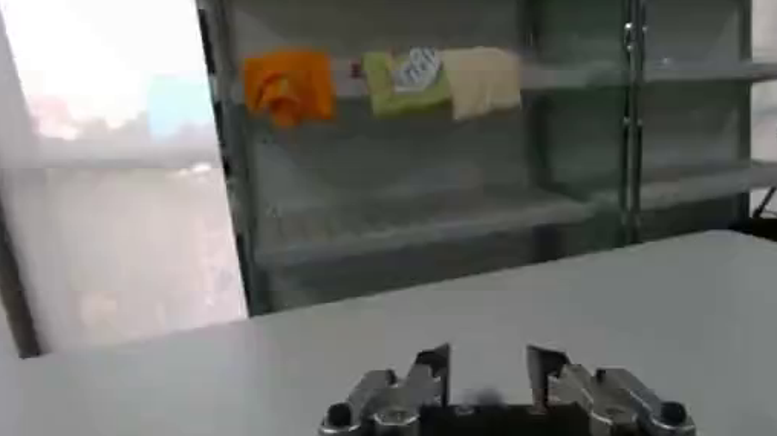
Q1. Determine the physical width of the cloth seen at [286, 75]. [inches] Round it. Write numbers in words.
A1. Seven inches.

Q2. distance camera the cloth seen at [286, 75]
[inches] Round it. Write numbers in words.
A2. Forty-two inches.

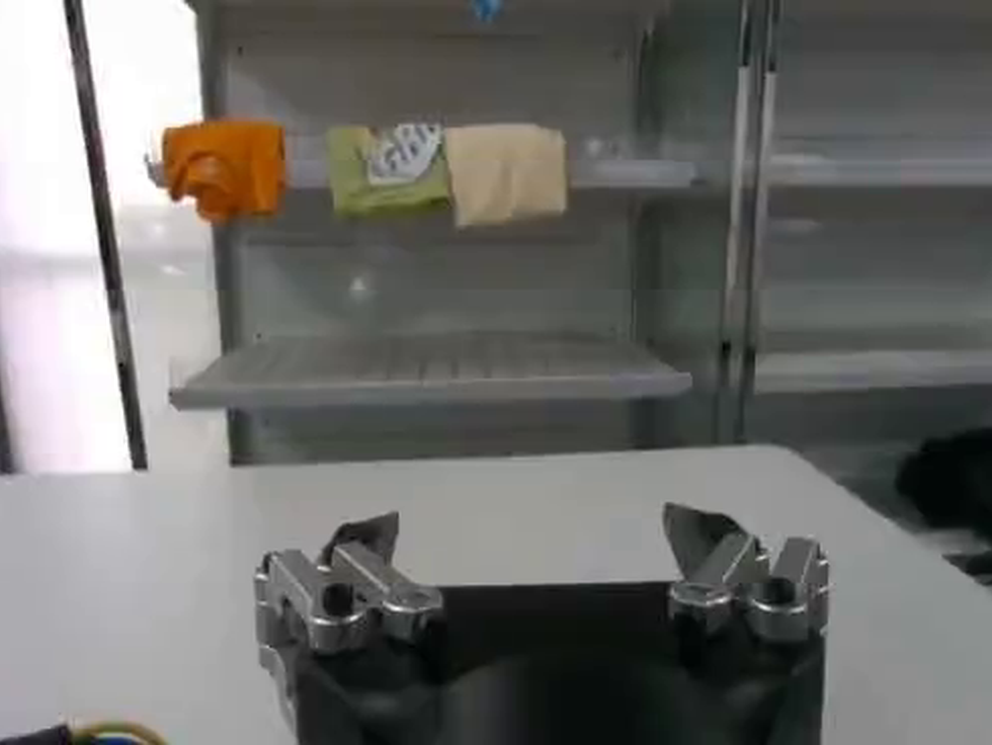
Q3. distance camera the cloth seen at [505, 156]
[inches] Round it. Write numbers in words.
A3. Forty-three inches.

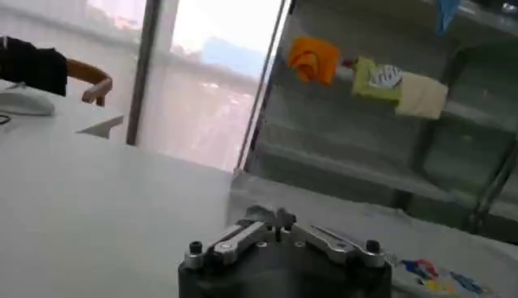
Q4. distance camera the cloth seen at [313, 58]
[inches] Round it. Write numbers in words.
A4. Thirty-eight inches.

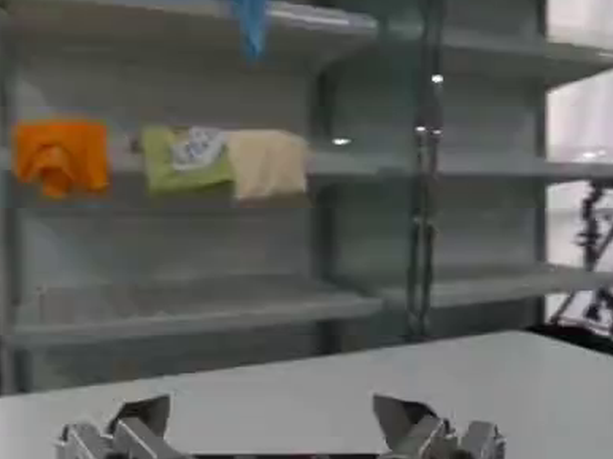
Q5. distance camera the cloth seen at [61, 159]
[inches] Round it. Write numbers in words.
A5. Forty-one inches.

